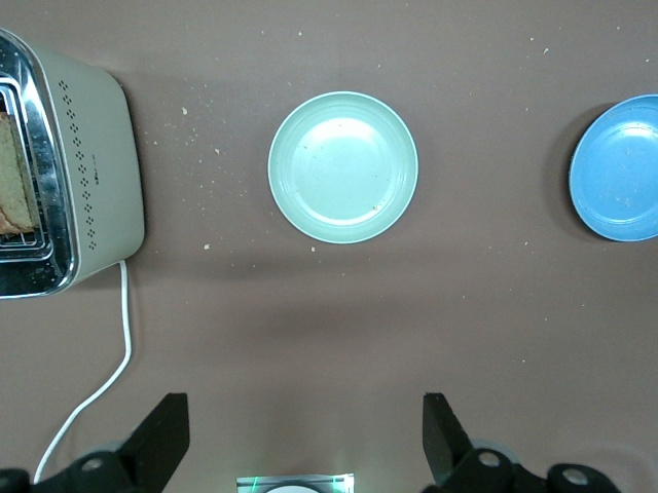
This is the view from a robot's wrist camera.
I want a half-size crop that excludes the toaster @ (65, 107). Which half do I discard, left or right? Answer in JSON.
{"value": "left"}
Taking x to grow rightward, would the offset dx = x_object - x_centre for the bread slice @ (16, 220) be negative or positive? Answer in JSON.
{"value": "negative"}
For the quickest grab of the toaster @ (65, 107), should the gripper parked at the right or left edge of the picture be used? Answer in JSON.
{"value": "left"}
